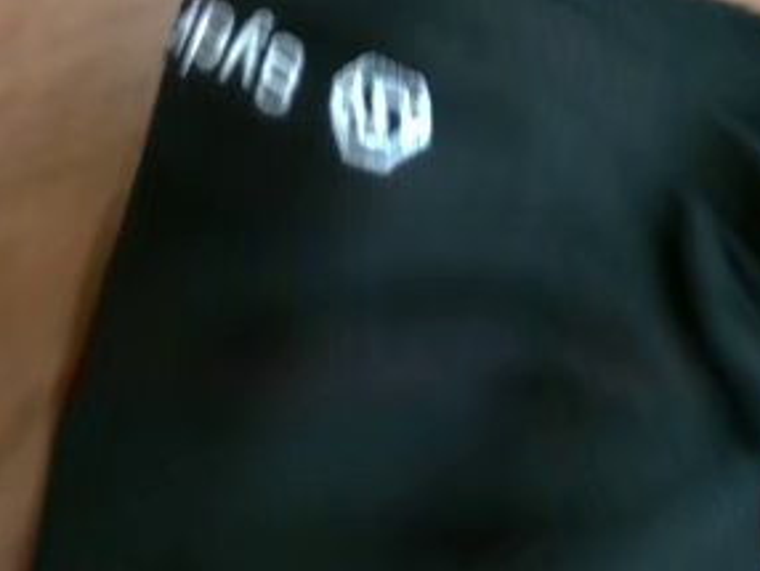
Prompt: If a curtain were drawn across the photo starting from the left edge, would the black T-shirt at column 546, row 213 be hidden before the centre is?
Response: No

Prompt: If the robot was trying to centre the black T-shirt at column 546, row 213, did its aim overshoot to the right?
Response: No

